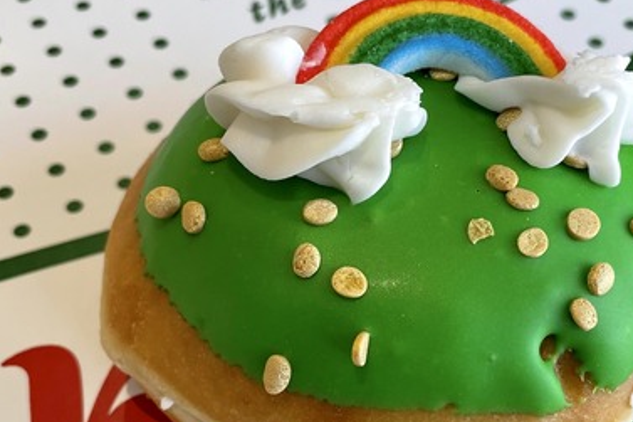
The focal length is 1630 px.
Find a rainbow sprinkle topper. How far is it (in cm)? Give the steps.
Position in the image: (434, 36)
Edges: (319, 32), (551, 42)
Apparent size = sqrt((551 - 319)**2 + (42 - 32)**2) = 232 px
Actual size ~ 3.7 cm
Distance = focal length * actual size / apparent size = 1630 * 3.7 / 232 = 26.0 cm
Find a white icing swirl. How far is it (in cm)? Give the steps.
Position in the image: (311, 115)
Edges: (215, 86), (415, 133)
Apparent size = sqrt((415 - 215)**2 + (133 - 86)**2) = 205 px
Actual size ~ 3.1 cm
Distance = focal length * actual size / apparent size = 1630 * 3.1 / 205 = 24.6 cm
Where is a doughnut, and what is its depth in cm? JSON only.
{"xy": [403, 256], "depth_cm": 24.1}
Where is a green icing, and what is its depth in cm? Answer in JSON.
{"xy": [423, 266], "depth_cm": 24.1}
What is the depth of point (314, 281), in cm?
24.1
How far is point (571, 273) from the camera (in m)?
0.24
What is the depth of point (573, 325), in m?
0.24
